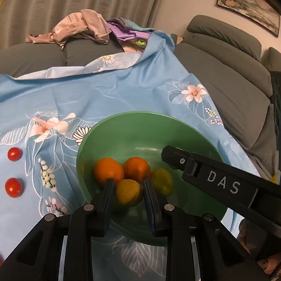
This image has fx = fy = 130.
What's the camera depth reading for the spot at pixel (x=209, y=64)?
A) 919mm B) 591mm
B) 591mm
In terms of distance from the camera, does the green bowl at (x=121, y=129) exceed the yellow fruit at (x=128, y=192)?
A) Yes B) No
A) Yes
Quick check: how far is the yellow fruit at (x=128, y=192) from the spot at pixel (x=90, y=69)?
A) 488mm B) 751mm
A) 488mm
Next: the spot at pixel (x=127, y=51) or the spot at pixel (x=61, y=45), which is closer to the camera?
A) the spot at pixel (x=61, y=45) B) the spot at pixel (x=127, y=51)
A) the spot at pixel (x=61, y=45)
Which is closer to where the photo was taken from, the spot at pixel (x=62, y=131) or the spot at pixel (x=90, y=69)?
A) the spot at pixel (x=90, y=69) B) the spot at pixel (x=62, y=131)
B) the spot at pixel (x=62, y=131)
